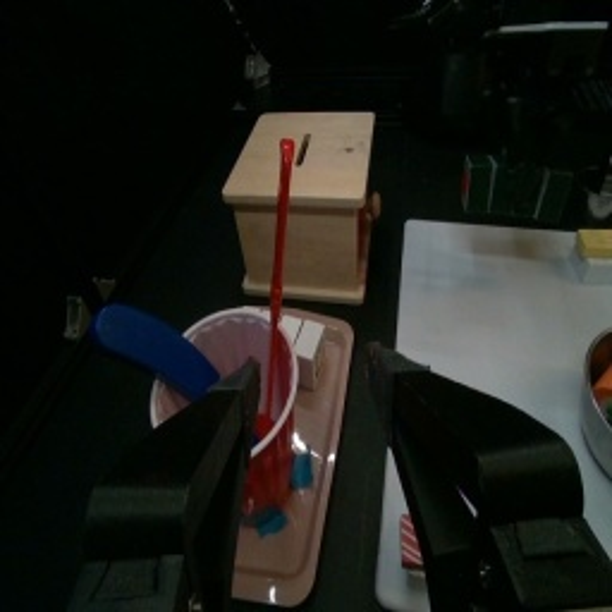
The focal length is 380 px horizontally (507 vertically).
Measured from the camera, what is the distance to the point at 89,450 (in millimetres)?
333

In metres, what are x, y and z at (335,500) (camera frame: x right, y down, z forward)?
(0.022, 0.111, 0.288)

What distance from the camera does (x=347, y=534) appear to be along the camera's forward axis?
274 millimetres

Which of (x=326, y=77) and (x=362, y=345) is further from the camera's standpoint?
(x=326, y=77)

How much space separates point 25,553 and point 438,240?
1.456ft

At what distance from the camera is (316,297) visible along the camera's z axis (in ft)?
1.305

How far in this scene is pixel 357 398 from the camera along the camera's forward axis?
13.14 inches

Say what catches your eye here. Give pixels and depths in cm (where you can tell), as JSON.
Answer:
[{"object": "wooden box", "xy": [307, 173], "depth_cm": 35.8}, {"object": "pink cup", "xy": [221, 359], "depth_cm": 27.5}, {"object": "red spoon", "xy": [278, 264]}, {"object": "pink tray", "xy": [333, 395], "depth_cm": 33.3}]

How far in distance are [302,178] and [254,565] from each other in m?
0.249

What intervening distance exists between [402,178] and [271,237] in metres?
0.223

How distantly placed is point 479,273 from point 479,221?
72 mm

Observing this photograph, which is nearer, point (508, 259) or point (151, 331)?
point (151, 331)

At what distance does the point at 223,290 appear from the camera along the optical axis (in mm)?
426

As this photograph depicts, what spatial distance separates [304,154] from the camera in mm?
385

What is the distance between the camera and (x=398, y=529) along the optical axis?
27.0 cm

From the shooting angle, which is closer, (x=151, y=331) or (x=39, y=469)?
(x=151, y=331)

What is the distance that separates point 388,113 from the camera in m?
0.598

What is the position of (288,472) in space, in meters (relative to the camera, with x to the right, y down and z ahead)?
(-0.014, 0.088, 0.268)
